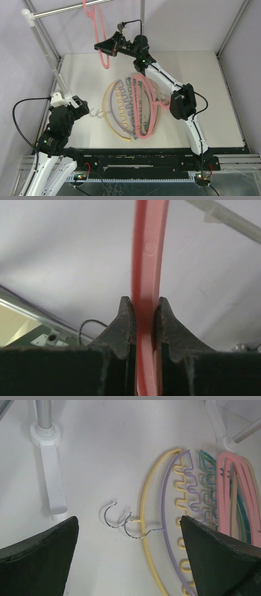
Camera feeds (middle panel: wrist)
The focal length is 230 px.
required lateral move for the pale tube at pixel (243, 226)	right
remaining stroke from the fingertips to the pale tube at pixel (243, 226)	7.4 inches
